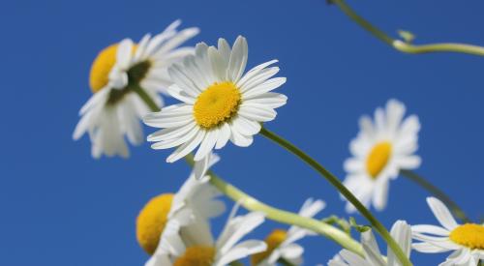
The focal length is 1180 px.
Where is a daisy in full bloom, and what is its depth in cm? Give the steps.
Pixel: (216, 101)
Endpoints: (152, 145), (276, 60)
Span in the image = sqrt((276 - 152)**2 + (145 - 60)**2) = 150 px
Physical span ~ 3.4 cm
Depth = focal length * physical span / span in the image = 1180 * 3.4 / 150 = 26.7 cm
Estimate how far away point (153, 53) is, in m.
0.405
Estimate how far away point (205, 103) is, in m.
0.273
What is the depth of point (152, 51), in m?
0.403
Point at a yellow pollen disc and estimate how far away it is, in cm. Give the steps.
Pixel: (153, 221)
Endpoints: (143, 249), (165, 193)
Span in the image = sqrt((165 - 143)**2 + (249 - 193)**2) = 60 px
Physical span ~ 1.7 cm
Depth = focal length * physical span / span in the image = 1180 * 1.7 / 60 = 33.4 cm
